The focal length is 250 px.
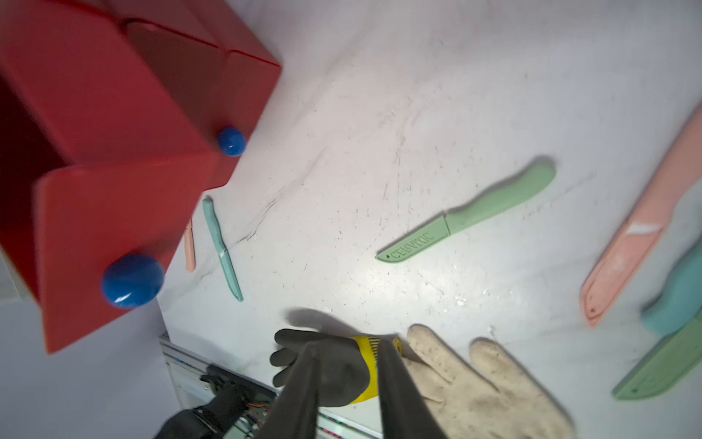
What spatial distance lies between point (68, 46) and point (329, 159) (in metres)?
0.200

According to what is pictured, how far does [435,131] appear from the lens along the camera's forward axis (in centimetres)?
22.2

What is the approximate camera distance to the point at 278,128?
11.95 inches

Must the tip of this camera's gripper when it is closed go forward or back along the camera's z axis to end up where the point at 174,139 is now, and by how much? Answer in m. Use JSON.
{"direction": "forward", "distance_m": 0.031}

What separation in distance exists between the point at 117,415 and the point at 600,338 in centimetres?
91.0

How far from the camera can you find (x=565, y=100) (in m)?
0.178

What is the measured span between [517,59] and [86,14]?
277 mm

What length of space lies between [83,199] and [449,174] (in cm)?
23.9

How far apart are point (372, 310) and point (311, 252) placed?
104 millimetres

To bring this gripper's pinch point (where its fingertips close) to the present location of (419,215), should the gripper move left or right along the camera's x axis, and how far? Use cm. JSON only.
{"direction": "right", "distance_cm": 7.3}

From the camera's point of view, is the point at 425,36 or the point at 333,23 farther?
the point at 333,23

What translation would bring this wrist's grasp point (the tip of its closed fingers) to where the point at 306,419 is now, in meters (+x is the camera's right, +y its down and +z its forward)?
(-0.011, 0.000, -0.029)

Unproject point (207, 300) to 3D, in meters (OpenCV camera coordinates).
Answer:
(-0.274, 0.159, 0.486)

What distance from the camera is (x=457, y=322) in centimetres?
25.6

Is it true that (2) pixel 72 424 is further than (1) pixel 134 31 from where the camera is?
Yes

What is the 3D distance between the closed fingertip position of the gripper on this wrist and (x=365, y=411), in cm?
33.9

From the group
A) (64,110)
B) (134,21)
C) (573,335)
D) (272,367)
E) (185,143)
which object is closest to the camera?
(64,110)

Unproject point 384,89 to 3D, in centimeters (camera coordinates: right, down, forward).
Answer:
(3.6, -11.1, 23.4)

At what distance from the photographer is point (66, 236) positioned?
108 millimetres

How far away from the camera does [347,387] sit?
331 millimetres

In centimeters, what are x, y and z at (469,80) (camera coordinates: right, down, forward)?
(10.0, -10.2, 20.1)

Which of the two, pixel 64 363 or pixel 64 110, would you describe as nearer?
pixel 64 110

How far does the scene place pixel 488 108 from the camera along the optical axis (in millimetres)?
200

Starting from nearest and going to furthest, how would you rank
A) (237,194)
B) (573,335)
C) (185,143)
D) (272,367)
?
(185,143)
(573,335)
(237,194)
(272,367)

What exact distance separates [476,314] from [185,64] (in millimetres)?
330

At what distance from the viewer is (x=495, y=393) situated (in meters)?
0.249

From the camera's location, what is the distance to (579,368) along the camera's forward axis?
21.5 centimetres
